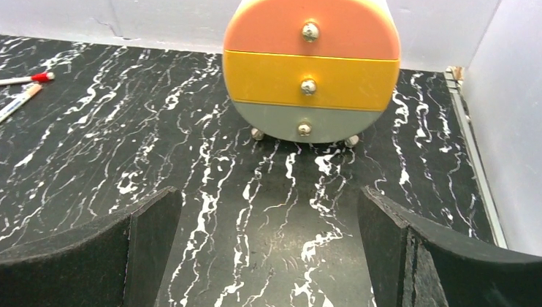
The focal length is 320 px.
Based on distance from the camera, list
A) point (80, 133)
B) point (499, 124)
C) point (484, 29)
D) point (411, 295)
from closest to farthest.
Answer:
point (411, 295) < point (499, 124) < point (80, 133) < point (484, 29)

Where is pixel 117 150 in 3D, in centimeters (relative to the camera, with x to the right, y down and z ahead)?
(-25.3, -0.4, 53.3)

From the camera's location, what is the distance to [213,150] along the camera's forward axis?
528 millimetres

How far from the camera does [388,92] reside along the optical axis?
1.352ft

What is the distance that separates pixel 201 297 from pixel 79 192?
0.838 ft

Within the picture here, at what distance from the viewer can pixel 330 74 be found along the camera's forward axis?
402 mm

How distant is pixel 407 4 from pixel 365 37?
319 millimetres

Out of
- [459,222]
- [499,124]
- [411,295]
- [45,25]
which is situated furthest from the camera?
[45,25]

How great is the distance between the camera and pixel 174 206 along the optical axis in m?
0.144

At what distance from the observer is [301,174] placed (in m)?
0.489

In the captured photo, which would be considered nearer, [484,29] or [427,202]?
[427,202]

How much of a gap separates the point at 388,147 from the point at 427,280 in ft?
1.547

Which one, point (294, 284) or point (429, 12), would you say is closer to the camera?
point (294, 284)

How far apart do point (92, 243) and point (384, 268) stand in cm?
9.2

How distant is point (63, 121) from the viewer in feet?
1.919

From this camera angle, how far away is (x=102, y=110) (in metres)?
0.601

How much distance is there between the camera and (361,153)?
0.514 metres

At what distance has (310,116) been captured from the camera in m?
0.456

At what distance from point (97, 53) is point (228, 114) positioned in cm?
38.6

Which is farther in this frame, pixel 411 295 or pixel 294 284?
pixel 294 284

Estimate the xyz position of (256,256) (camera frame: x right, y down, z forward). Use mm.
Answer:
(-18, 131, 405)

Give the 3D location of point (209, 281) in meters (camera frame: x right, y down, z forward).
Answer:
(-0.075, 0.156, 0.386)

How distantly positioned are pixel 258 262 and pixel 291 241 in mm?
50
